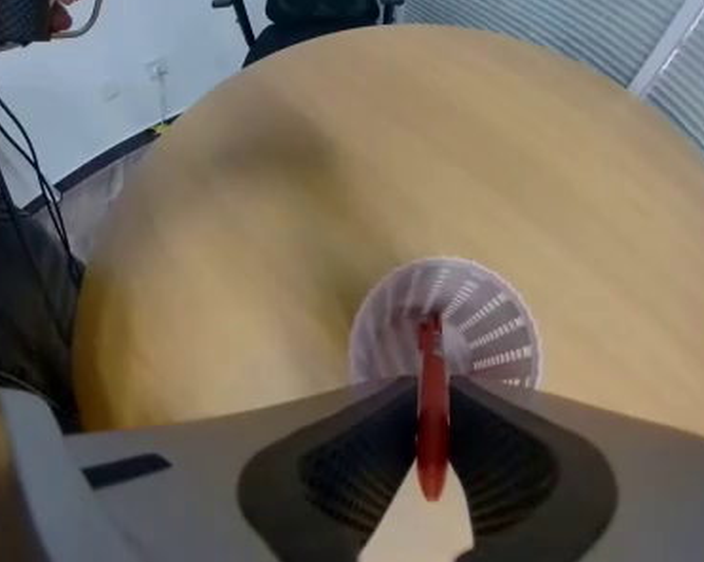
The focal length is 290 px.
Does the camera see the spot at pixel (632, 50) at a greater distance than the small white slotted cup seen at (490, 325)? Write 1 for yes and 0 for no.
1

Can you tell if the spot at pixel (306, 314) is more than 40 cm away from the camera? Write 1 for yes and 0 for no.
0

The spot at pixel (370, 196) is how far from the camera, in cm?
26.2 cm

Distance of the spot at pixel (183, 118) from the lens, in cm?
32.6 cm

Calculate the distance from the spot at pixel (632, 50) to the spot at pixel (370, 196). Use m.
0.686 m

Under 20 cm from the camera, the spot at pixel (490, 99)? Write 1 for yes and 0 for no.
0

